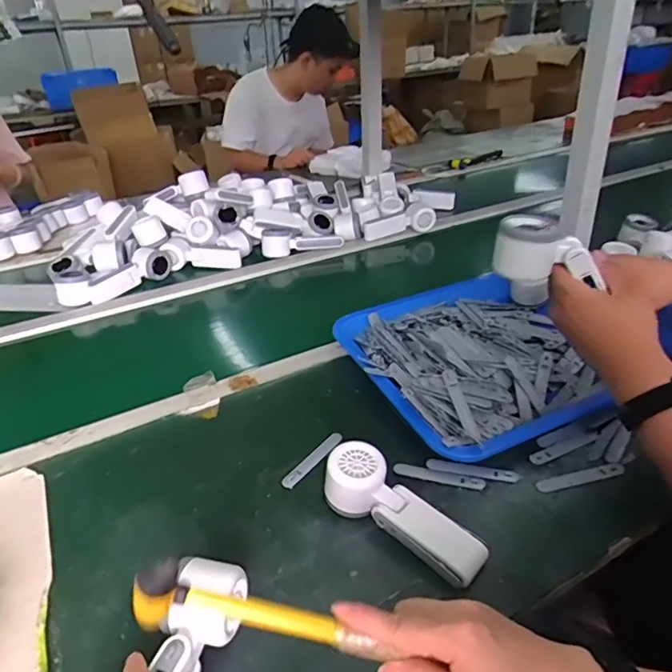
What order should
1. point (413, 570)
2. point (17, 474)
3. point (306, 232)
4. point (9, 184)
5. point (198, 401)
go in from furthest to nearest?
point (9, 184) > point (306, 232) > point (198, 401) > point (17, 474) > point (413, 570)

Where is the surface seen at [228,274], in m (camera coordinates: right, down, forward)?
(-0.214, -0.122, 1.035)

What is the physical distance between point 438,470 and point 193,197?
2.732ft

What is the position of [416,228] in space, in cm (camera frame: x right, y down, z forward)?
(18.2, -24.4, 118.3)

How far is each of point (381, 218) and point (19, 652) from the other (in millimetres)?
950

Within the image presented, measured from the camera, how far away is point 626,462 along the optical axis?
1.848 feet

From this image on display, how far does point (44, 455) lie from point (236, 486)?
0.789 ft

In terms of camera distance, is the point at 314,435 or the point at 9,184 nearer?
the point at 314,435

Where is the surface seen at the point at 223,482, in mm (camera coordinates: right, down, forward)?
(-122, 159, 566)

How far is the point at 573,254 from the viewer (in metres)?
0.518

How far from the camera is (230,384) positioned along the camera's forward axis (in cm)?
71.3

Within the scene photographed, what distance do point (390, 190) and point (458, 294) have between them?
1.484 feet

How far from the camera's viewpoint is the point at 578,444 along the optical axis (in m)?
0.591

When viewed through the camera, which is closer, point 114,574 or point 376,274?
point 114,574

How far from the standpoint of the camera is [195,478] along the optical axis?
1.887ft

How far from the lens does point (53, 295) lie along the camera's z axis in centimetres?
94.7

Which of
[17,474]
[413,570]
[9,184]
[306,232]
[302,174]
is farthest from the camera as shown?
[302,174]

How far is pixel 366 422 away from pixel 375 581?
0.697 feet

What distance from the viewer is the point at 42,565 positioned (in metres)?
0.491

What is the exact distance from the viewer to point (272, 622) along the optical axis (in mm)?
326

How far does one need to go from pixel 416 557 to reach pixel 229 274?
2.327 ft

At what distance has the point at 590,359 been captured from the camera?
536 mm

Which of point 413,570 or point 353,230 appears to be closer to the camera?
point 413,570
